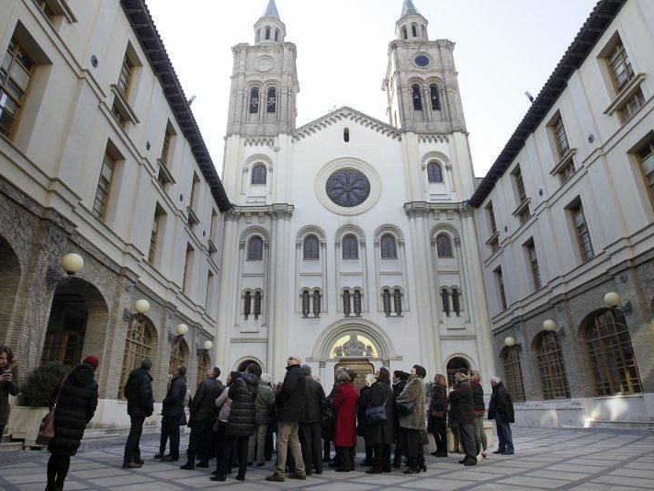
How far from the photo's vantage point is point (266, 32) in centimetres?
3674

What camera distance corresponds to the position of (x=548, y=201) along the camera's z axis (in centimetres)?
1948

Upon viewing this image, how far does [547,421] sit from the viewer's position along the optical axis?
18.3 metres

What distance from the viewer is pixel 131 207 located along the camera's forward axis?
582 inches

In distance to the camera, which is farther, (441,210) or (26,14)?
(441,210)

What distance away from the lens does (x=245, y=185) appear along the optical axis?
29.5 meters

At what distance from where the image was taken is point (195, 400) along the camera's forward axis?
323 inches

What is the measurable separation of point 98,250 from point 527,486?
11.6 m

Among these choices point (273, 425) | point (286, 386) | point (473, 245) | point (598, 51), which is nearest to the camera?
point (286, 386)

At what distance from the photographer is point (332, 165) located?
3037 cm

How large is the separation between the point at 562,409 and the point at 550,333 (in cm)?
332

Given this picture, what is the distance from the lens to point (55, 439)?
16.6ft

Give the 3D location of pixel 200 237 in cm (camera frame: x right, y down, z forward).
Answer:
(-650, -40, 2253)

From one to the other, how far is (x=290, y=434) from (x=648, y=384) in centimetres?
1201

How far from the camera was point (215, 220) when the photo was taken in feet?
86.7

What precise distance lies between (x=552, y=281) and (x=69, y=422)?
18553 millimetres

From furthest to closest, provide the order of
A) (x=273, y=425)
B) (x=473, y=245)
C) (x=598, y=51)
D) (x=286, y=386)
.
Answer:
1. (x=473, y=245)
2. (x=598, y=51)
3. (x=273, y=425)
4. (x=286, y=386)

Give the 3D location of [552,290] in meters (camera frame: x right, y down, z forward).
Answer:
(9.58, 1.89, 18.85)

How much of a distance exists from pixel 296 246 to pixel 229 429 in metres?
21.1

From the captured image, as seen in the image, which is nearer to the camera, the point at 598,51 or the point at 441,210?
the point at 598,51

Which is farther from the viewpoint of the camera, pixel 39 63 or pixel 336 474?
pixel 39 63

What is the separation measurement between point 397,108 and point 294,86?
8336 millimetres

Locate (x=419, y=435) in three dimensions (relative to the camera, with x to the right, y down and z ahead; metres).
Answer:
(1.66, 3.43, 7.98)
